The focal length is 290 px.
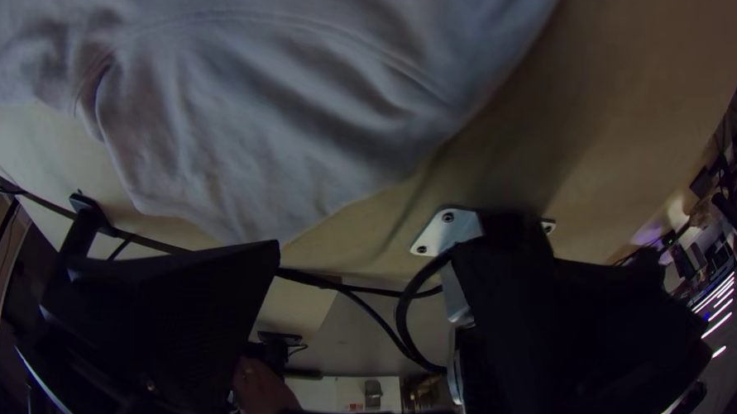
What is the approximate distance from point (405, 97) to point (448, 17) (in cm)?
3.8

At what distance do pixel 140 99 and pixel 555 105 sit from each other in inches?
8.04

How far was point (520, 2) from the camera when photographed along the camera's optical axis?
7.0 cm

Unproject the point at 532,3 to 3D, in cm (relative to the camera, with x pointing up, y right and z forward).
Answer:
(7.1, 6.0, 7.0)

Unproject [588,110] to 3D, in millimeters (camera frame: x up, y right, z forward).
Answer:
(49, 121, 114)

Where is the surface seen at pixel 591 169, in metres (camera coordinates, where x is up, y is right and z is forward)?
(0.021, 0.156, 0.152)

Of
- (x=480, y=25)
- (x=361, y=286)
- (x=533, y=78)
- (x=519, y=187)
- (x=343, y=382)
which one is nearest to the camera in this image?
(x=480, y=25)

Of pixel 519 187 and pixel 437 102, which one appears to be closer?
pixel 437 102

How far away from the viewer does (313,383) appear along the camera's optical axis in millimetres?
2809

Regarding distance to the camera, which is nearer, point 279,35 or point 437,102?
point 279,35

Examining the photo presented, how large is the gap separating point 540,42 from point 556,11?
1.7cm

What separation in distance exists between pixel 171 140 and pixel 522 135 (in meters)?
0.181

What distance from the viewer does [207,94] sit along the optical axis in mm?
101

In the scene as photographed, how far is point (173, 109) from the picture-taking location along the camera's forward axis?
0.104m

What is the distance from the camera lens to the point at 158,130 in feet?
0.360

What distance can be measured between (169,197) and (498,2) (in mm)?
196

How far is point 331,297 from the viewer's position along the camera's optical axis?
0.960ft

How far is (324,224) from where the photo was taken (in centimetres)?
17.9

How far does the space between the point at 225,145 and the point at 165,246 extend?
155mm

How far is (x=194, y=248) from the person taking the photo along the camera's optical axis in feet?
0.674

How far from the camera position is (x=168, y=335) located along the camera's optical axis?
0.049 m

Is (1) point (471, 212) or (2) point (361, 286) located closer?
(1) point (471, 212)

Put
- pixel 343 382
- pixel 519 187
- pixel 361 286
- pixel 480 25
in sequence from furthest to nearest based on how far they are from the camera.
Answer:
pixel 343 382, pixel 361 286, pixel 519 187, pixel 480 25
